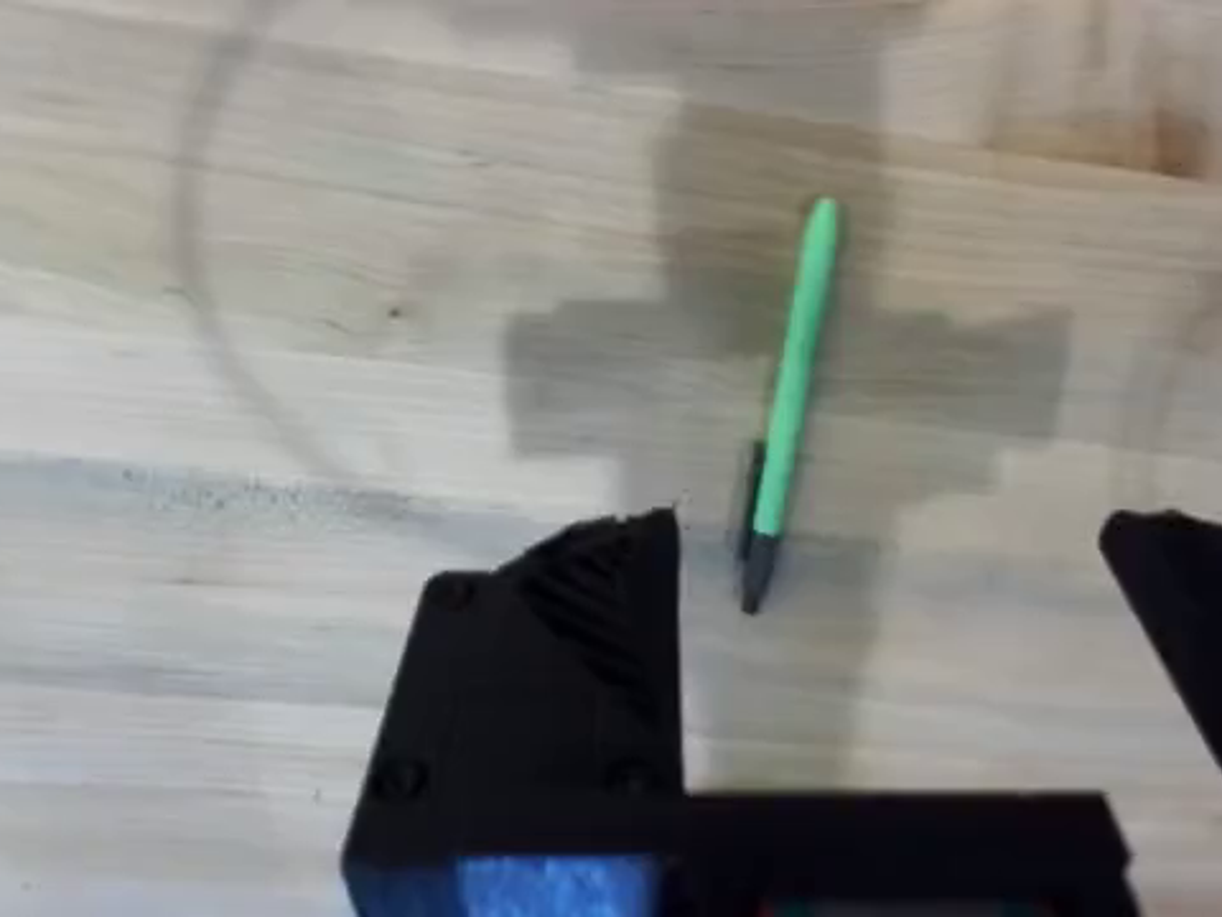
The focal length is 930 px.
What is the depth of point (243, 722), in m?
0.349
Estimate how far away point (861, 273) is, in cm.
30.1
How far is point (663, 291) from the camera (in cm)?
29.9
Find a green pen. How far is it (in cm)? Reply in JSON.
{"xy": [821, 240], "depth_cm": 29.0}
